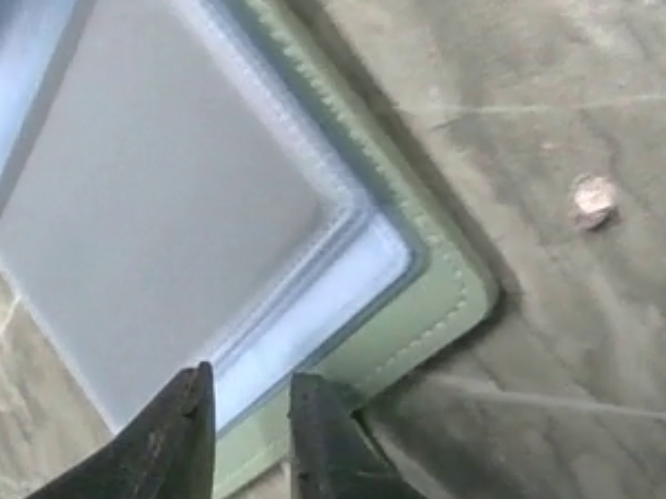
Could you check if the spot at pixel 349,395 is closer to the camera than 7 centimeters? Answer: no
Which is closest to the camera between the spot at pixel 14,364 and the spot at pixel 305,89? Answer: spot at pixel 305,89
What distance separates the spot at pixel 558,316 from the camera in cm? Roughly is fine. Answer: 13
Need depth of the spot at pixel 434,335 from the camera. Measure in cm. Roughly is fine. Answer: 14
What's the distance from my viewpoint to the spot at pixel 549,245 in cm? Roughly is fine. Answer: 13
